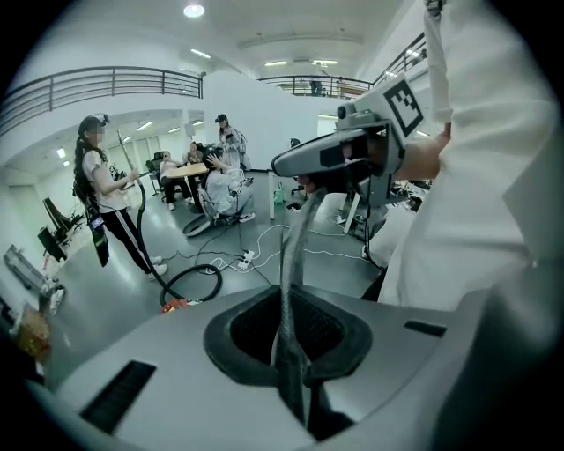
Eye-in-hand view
1. Checking: how far is the point at <284, 203> from the point at <239, 281>? (Unit: m)
~1.78 meters
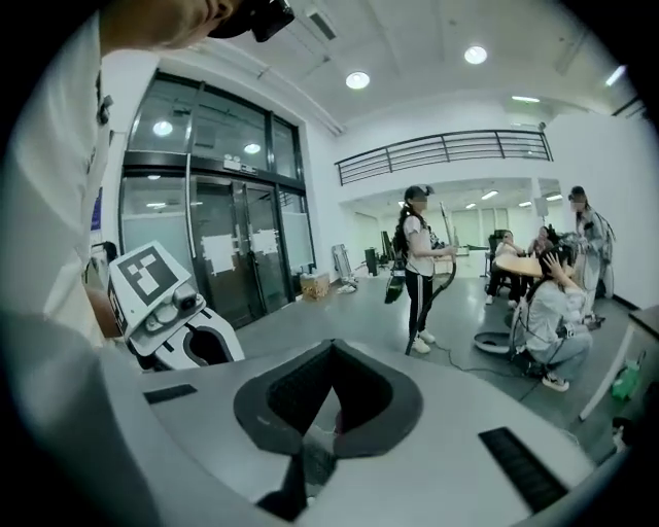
2. Checking: how far is the point at <314, 177> from the point at <345, 135>? (Unit: m)
~2.19 meters
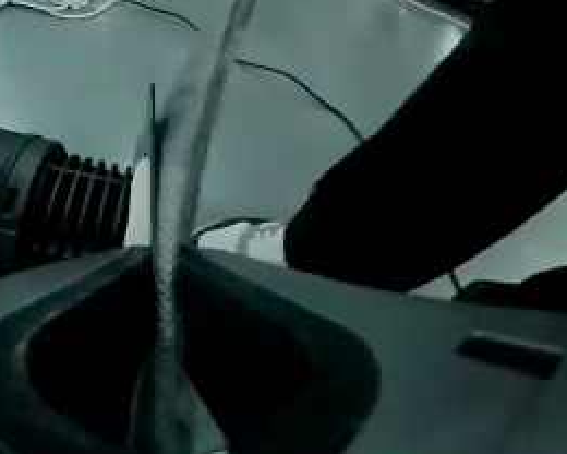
3. Checking: how far is the point at <400, 86> from the point at <304, 156>? (Unit: m)
~0.46 meters
